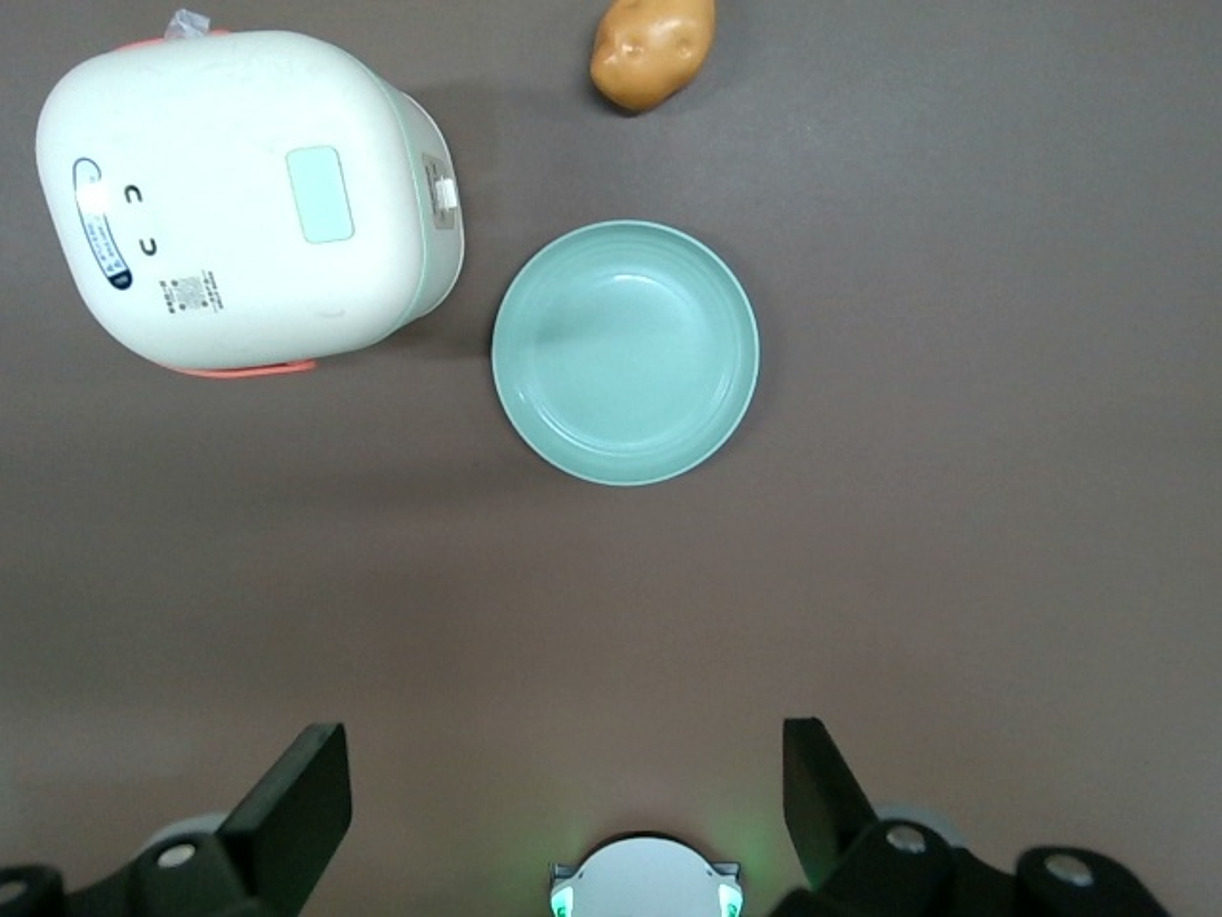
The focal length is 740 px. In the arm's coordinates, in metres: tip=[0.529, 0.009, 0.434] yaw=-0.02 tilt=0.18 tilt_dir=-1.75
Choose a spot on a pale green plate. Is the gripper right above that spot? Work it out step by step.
Pale green plate: pixel (627, 352)
Spot straight below the gripper: (624, 357)
Offset right in the picture ≈ 0.002 m
Offset up in the picture ≈ 0.004 m
Picture right, in the arm's axes = (cos(yaw), sin(yaw)) = (cos(-0.02), sin(-0.02)) = (1.000, -0.020)
Picture up, in the arm's axes = (-sin(yaw), cos(yaw)) = (0.020, 1.000)
Move = offset right · picture right + offset up · picture up = 0.002 · (1.000, -0.020) + 0.004 · (0.020, 1.000) = (0.002, 0.004) m
Goal = tip + move = (0.529, 0.009) + (0.002, 0.004) = (0.531, 0.013) m
Distance to move = √(0.002² + 0.004²) = 0.004 m
Lined up (within 0.02 m)? 0.004 < 0.02, so yes
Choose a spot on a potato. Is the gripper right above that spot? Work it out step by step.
Potato: pixel (650, 50)
Spot straight below the gripper: (624, 357)
Offset right in the picture ≈ 0.021 m
Offset up in the picture ≈ 0.201 m
Picture right, in the arm's axes = (cos(yaw), sin(yaw)) = (cos(-0.02), sin(-0.02)) = (1.000, -0.020)
Picture up, in the arm's axes = (-sin(yaw), cos(yaw)) = (0.020, 1.000)
Move = offset right · picture right + offset up · picture up = 0.021 · (1.000, -0.020) + 0.201 · (0.020, 1.000) = (0.025, 0.201) m
Goal = tip + move = (0.529, 0.009) + (0.025, 0.201) = (0.554, 0.210) m
Distance to move = √(0.025² + 0.201²) = 0.203 m
Lined up (within 0.02 m)? 0.203 ≥ 0.02, so no
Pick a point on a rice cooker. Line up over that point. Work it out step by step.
Rice cooker: pixel (241, 201)
Spot straight below the gripper: (624, 357)
Offset right in the picture ≈ -0.183 m
Offset up in the picture ≈ 0.113 m
Picture right, in the arm's axes = (cos(yaw), sin(yaw)) = (cos(-0.02), sin(-0.02)) = (1.000, -0.020)
Picture up, in the arm's axes = (-sin(yaw), cos(yaw)) = (0.020, 1.000)
Move = offset right · picture right + offset up · picture up = -0.183 · (1.000, -0.020) + 0.113 · (0.020, 1.000) = (-0.181, 0.117) m
Goal = tip + move = (0.529, 0.009) + (-0.181, 0.117) = (0.348, 0.126) m
Distance to move = √((-0.181)² + 0.117²) = 0.216 m
Lined up already (within 0.02 m)? 0.216 ≥ 0.02, so no
